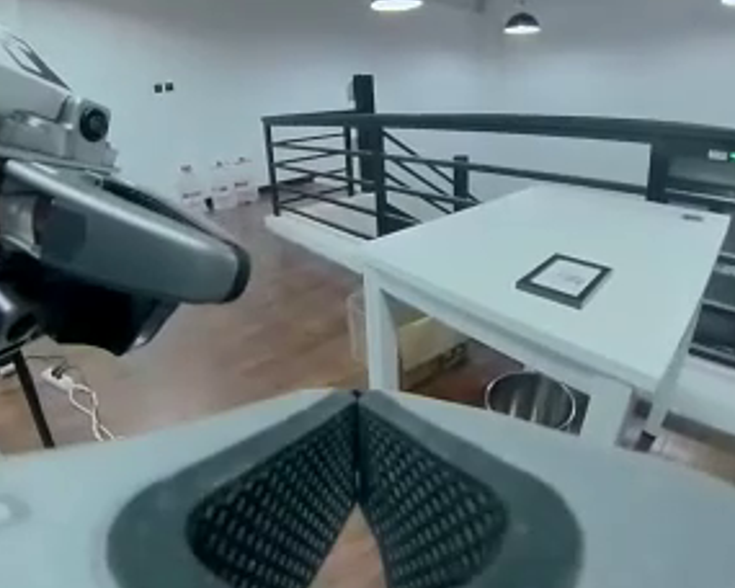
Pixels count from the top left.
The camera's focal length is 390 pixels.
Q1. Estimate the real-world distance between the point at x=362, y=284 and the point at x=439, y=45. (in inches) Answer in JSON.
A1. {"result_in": 186.8}

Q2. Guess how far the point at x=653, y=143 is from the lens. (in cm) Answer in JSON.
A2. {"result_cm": 101.7}

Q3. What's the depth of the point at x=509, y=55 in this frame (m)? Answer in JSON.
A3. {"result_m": 5.276}

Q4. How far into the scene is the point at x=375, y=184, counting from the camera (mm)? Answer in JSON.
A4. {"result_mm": 2182}

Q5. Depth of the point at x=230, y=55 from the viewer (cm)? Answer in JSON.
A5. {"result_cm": 361.6}

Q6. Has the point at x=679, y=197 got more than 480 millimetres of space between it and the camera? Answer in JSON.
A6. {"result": true}

